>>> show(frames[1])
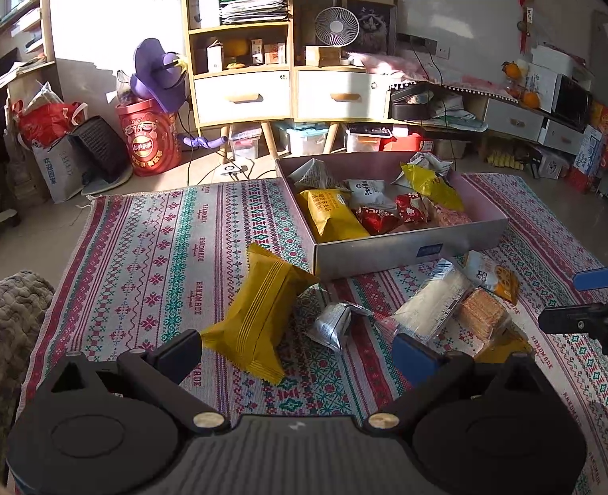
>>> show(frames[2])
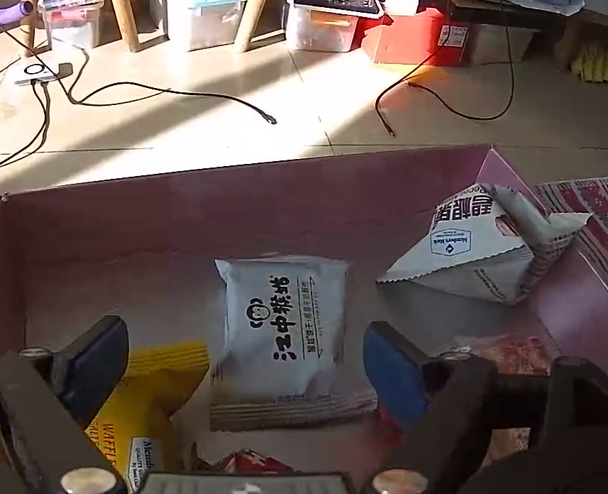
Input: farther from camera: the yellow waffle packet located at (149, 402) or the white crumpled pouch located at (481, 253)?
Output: white crumpled pouch
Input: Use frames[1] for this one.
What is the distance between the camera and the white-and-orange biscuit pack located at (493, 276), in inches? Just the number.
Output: 10.6
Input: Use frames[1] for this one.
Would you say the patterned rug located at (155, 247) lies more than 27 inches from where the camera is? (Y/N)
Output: N
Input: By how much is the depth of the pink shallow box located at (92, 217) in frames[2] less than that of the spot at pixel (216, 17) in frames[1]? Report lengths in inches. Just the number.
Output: 23.5
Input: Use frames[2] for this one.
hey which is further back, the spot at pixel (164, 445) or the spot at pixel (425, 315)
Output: spot at pixel (425, 315)
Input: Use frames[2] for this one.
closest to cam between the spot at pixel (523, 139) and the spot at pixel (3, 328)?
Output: spot at pixel (3, 328)
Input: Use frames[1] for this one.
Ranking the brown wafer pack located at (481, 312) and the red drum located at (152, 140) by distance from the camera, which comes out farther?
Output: red drum
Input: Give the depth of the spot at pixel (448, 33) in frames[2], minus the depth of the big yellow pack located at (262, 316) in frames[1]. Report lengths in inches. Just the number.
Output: 34.1
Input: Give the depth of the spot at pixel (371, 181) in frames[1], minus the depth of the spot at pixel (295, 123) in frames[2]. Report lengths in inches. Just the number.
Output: -19.8
